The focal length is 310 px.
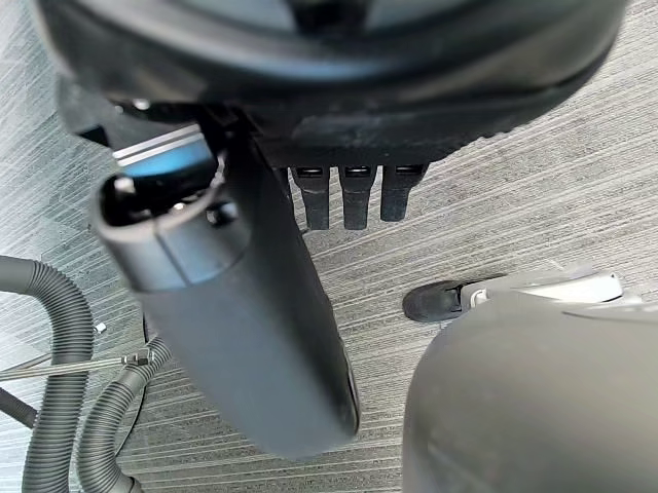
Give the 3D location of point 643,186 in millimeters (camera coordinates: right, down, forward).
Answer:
(486, -105, 481)

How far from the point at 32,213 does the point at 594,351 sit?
1.54m

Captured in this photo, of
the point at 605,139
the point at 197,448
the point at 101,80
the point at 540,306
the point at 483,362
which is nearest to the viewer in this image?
the point at 101,80

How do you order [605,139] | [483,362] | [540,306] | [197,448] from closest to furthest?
[483,362] → [540,306] → [605,139] → [197,448]

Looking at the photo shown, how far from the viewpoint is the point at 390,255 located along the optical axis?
0.62m

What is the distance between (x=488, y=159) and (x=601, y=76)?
0.22 meters

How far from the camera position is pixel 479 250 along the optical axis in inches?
21.96

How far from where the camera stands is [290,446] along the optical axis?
79 millimetres

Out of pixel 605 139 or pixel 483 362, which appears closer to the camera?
pixel 483 362

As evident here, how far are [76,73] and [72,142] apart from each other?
54.81 inches

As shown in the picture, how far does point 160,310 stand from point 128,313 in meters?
1.00

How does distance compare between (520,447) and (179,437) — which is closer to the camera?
(520,447)

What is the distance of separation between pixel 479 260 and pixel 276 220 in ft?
1.85

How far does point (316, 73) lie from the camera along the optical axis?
1.75 inches

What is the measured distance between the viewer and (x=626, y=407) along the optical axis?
6.8cm

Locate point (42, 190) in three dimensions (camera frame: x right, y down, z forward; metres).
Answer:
(-1.041, -0.222, 1.097)

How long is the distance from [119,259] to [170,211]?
11 mm

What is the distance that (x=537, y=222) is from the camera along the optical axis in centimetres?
52.9

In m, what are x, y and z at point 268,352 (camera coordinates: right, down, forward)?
(-0.013, 0.020, 0.063)

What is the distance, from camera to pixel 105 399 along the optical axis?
1.329ft

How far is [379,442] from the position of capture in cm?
60.9

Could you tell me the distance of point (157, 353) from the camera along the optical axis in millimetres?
479

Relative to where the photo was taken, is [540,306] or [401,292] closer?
[540,306]
